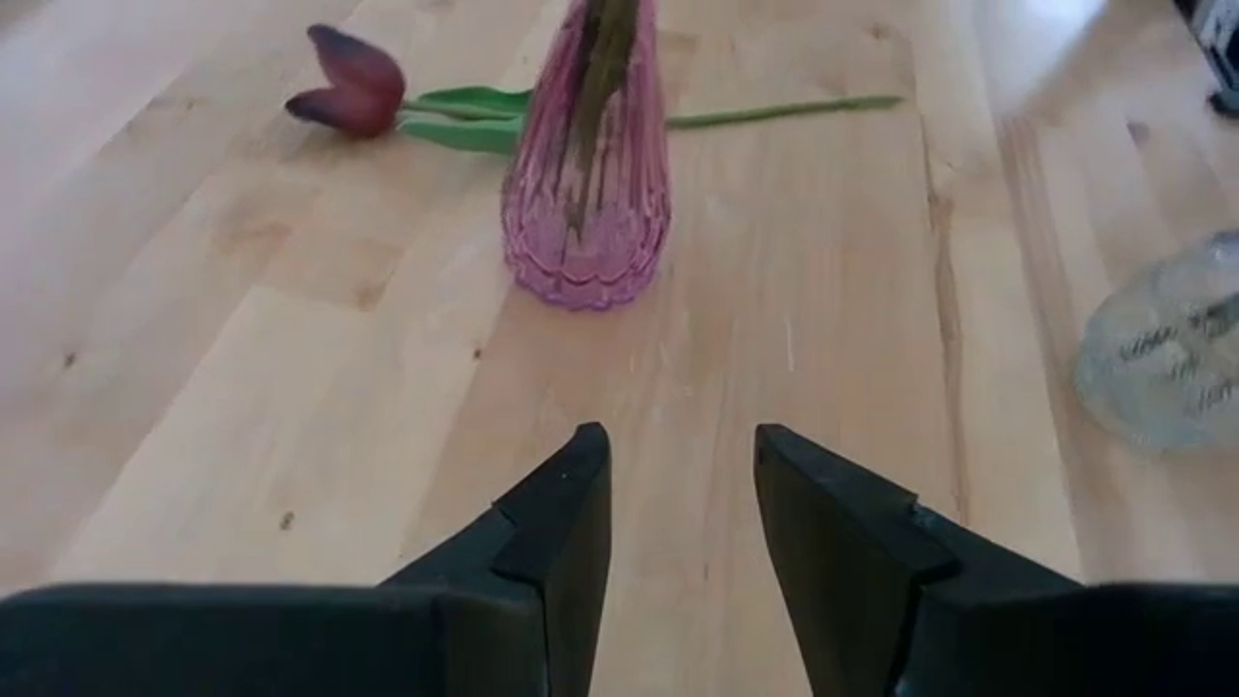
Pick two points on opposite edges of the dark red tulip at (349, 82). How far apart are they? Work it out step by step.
True size ≈ 4.1 cm
Opposite edges: (335, 128), (363, 41)
Size in pixels = √((363 − 335)² + (128 − 41)²) = 91 px
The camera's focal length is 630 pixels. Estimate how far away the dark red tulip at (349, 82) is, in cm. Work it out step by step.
Depth = focal length × true size ÷ size in pixels = 630 × 4.1 ÷ 91 = 28.4 cm
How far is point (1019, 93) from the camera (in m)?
0.40
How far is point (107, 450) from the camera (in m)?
0.20
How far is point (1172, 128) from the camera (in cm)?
40.1
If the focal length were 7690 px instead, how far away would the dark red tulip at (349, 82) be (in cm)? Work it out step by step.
Depth = focal length × true size ÷ size in pixels = 7690 × 4.1 ÷ 91 = 346.5 cm
